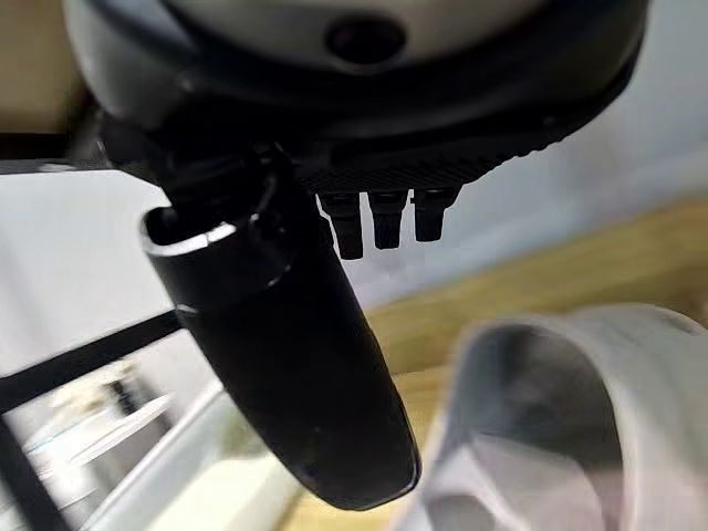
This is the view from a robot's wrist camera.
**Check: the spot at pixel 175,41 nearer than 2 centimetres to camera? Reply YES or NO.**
NO.

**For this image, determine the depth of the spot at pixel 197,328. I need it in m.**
0.060 metres.

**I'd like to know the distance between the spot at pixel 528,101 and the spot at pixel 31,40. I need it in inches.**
9.5 inches.

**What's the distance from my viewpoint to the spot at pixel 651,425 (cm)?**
16.0 centimetres.

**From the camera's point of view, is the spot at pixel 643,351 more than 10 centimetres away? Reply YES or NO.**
YES.

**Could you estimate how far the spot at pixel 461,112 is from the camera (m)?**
0.048 metres.

